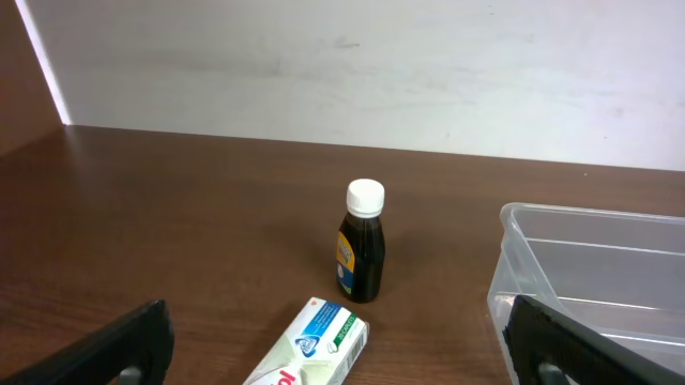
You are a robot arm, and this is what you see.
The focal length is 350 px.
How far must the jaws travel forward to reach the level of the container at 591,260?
Roughly 17.3 cm.
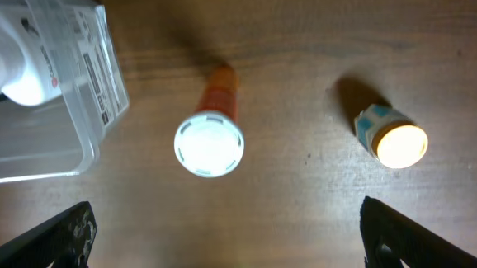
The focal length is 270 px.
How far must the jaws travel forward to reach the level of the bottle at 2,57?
Roughly 7.4 cm.
